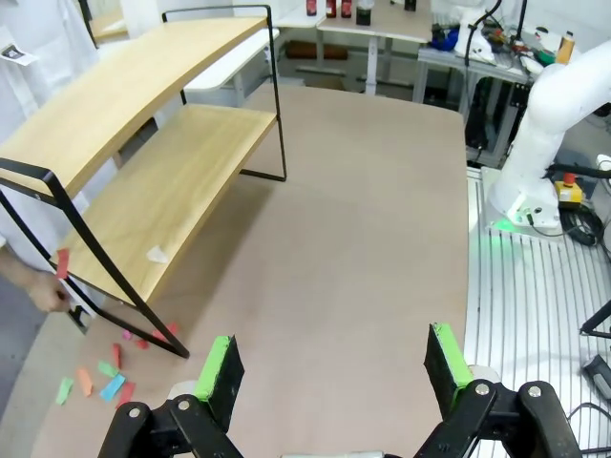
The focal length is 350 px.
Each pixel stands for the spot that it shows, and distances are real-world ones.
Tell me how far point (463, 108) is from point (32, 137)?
6.565 ft

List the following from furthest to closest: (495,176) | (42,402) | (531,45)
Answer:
1. (531,45)
2. (42,402)
3. (495,176)

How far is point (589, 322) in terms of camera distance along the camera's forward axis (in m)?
0.48

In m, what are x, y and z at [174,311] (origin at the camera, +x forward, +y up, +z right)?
(0.528, -0.125, -0.221)

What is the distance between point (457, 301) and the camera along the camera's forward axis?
1.720 ft

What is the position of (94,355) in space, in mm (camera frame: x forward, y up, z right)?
(474, -200, -356)

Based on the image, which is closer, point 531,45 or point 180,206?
point 180,206

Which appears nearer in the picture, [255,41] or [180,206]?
[180,206]

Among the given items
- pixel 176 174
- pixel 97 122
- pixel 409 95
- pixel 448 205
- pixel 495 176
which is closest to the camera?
pixel 97 122

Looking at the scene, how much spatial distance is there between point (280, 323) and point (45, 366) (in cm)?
159.8

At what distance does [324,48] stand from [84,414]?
3505mm

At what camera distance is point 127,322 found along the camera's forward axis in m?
0.52

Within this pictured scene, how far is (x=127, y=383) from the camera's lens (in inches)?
17.63

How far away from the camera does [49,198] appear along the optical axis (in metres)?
0.22

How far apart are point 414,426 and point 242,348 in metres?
0.27

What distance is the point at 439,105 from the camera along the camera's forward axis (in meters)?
2.33

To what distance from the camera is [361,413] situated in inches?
16.71

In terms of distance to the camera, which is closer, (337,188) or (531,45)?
(337,188)

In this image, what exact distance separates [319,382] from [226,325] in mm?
165

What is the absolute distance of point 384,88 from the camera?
112.16 inches

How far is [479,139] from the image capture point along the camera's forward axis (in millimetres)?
1992

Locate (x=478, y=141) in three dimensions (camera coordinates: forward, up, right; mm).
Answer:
(2001, 602, 1088)

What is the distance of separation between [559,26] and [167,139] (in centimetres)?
355.4
